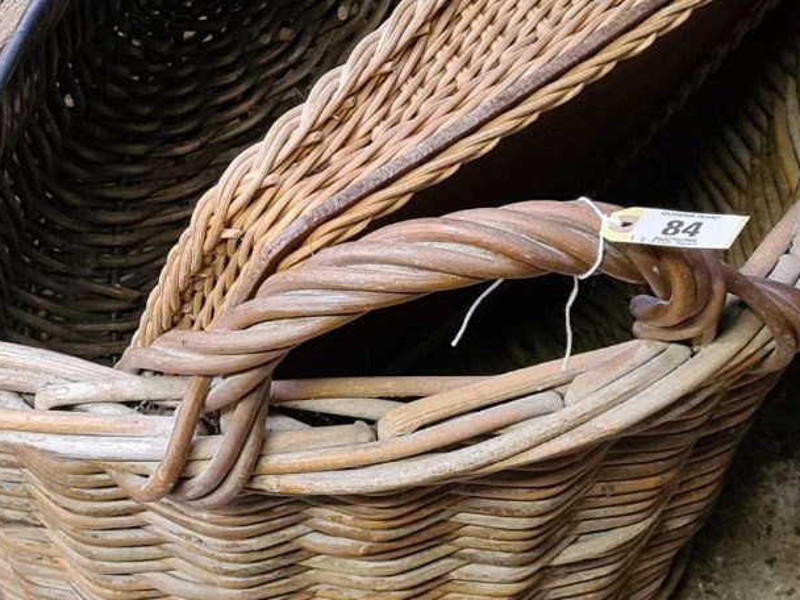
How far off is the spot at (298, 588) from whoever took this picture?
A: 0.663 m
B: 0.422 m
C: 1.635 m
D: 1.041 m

D

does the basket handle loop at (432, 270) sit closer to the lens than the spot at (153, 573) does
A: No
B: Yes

B

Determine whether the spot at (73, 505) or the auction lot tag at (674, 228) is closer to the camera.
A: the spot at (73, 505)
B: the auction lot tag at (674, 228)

B

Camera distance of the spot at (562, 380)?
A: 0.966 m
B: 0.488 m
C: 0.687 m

A

